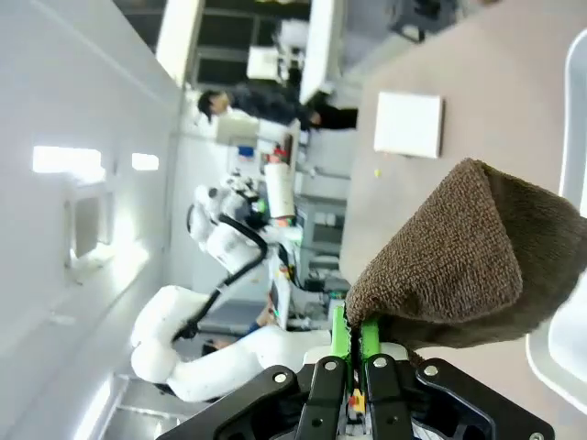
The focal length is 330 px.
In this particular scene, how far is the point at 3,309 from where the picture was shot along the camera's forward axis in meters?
1.40

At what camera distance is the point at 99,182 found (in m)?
2.72

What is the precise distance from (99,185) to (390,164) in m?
2.82

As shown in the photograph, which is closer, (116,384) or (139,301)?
(116,384)

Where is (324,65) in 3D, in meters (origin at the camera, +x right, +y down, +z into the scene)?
(0.180, -0.825, 1.540)

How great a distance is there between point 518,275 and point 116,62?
11.275 ft

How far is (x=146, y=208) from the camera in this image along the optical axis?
4.09 m

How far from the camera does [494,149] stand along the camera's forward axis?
381 millimetres

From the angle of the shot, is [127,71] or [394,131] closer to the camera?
[394,131]

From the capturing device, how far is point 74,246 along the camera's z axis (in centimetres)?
234.0

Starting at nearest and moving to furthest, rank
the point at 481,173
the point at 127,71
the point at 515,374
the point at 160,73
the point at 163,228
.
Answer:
the point at 481,173
the point at 515,374
the point at 127,71
the point at 160,73
the point at 163,228

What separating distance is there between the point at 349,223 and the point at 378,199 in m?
0.20

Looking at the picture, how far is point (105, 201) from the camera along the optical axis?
9.517ft

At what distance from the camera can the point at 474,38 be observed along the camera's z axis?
0.40 metres

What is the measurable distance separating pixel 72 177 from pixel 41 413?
1820 millimetres

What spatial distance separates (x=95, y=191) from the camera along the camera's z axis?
267.3 cm

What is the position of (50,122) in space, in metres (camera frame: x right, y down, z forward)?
(-1.630, -0.738, 1.809)
